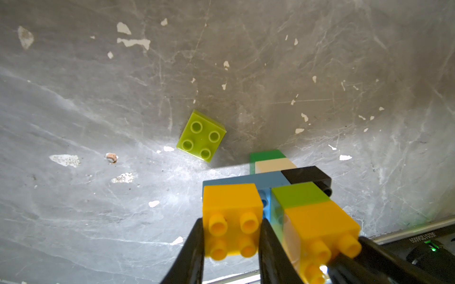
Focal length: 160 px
Relative to the lime brick at pixel (204, 132), does the yellow brick at pixel (233, 206) belong to the foreground or the background of the shot? the foreground
If you pan a magnifier upward starting at the photo's bottom edge, which of the yellow brick at pixel (233, 206) or the lime brick at pixel (204, 132) does it pass over first? the yellow brick
